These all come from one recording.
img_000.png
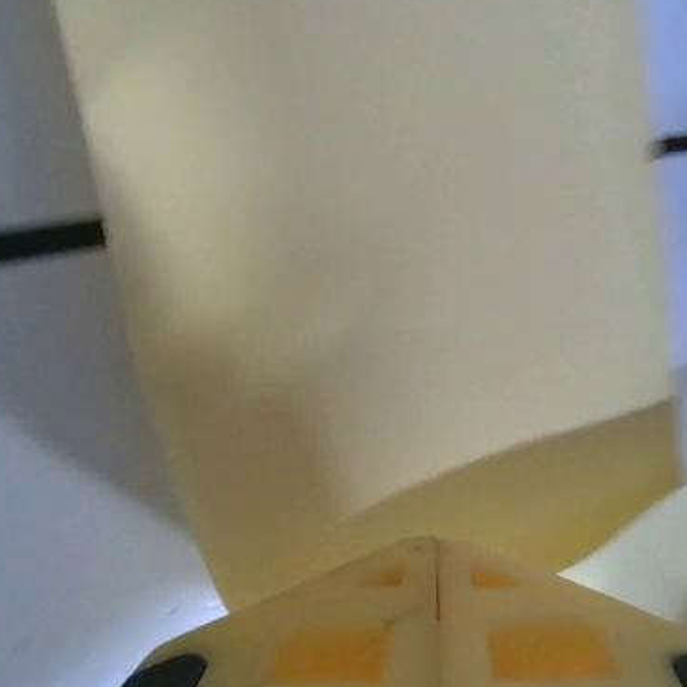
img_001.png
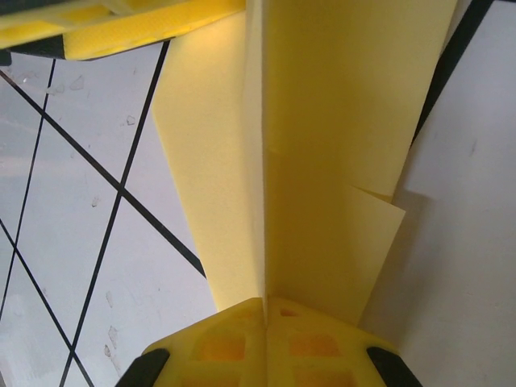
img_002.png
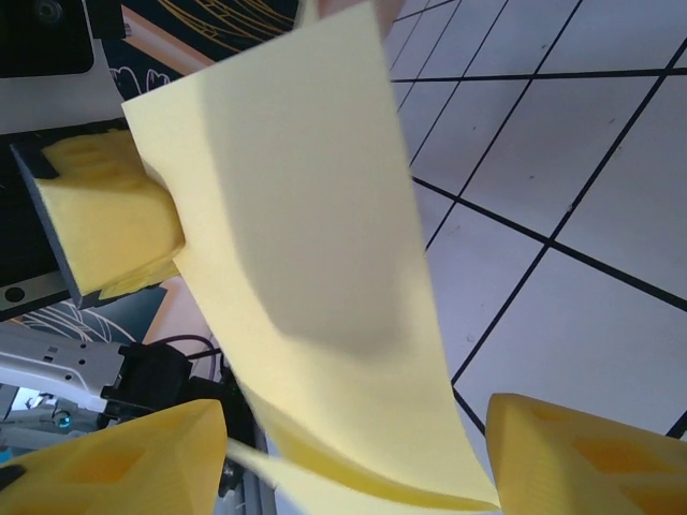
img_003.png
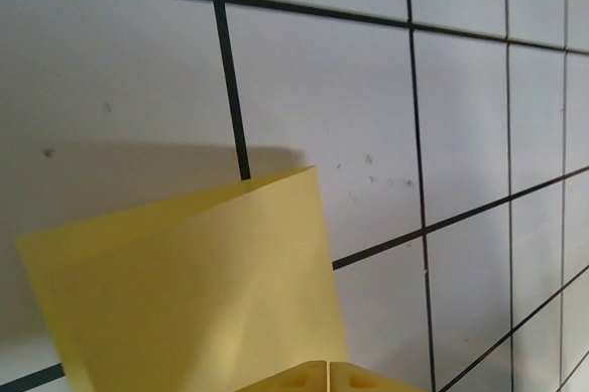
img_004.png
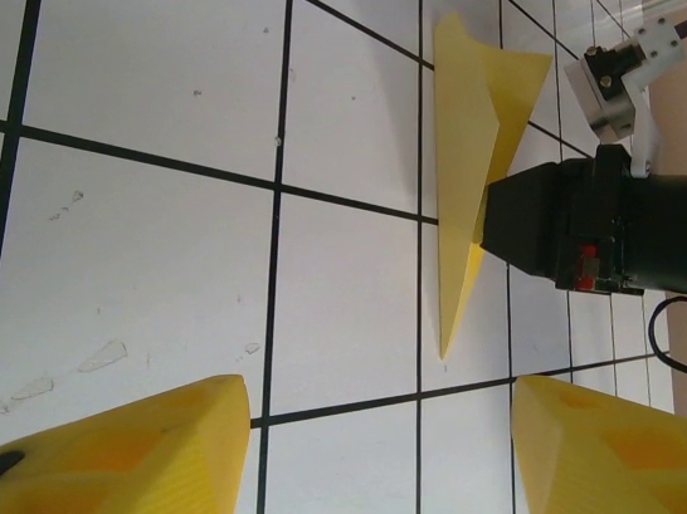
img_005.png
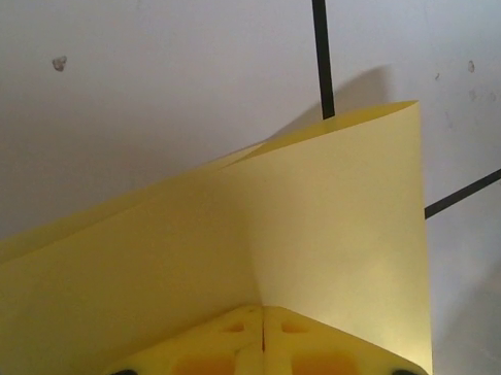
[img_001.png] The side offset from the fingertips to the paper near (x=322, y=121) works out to 0.6 in right.
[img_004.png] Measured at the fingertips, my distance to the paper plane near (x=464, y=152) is 8.6 in.
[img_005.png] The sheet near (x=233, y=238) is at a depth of 3.3 in.
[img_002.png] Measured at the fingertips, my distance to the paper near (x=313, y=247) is 1.6 in.
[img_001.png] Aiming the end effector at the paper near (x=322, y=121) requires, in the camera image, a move up.
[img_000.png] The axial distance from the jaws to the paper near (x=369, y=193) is 1.5 in.
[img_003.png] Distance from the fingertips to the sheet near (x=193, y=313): 2.0 in.
